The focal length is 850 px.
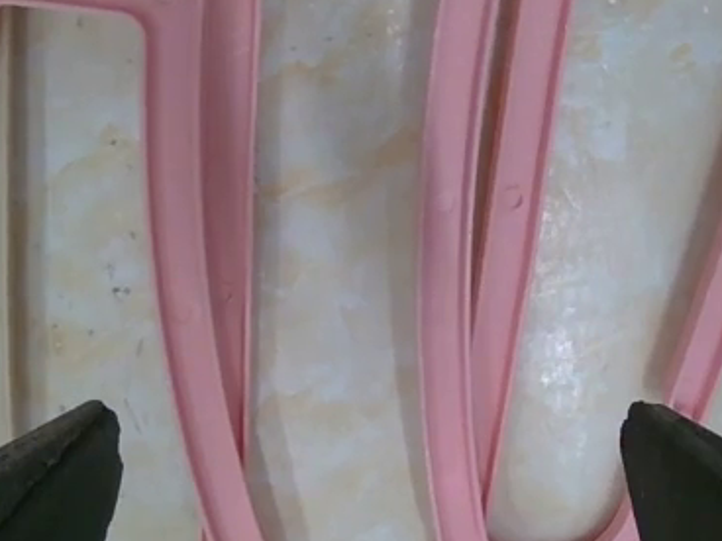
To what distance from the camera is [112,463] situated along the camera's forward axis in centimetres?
14.9

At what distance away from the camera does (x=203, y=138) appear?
239 millimetres

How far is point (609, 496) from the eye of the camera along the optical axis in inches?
10.89

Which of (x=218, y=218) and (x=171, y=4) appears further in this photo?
(x=218, y=218)

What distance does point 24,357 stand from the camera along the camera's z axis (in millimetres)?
260

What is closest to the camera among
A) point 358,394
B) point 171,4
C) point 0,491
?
point 0,491

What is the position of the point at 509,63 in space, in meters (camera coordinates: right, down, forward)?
(0.042, -0.059, 0.242)

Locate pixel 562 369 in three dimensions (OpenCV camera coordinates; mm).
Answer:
(64, 31, 265)

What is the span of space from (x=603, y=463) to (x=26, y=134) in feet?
0.668

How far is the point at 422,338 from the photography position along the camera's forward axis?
0.261 m

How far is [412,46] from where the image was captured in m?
0.241

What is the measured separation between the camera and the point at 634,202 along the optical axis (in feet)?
0.830

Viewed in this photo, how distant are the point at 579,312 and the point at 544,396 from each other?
3.0 cm

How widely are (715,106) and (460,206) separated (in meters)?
0.081

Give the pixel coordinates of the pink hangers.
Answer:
(222,316)

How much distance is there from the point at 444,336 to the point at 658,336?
68 millimetres

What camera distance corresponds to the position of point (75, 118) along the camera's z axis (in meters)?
0.244

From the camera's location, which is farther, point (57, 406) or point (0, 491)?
point (57, 406)
